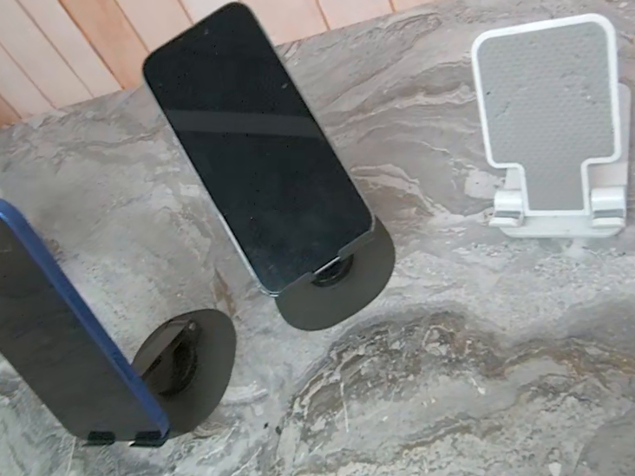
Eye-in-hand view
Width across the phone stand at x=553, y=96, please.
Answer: 6.9 centimeters
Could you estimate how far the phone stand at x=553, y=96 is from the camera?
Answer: 28.1 centimeters
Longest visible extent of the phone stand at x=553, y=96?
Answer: 10.6 centimeters
